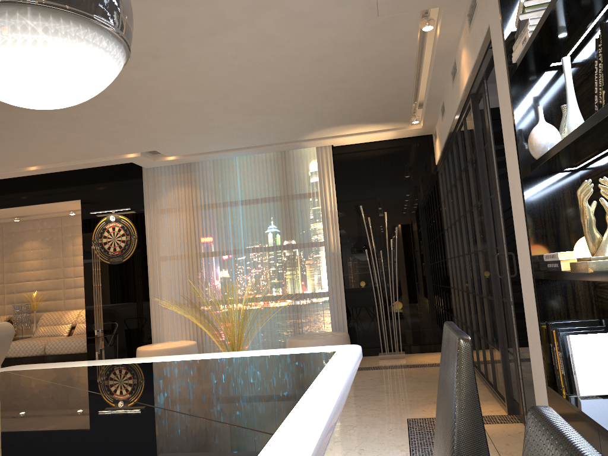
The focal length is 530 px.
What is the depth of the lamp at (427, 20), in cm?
372.3
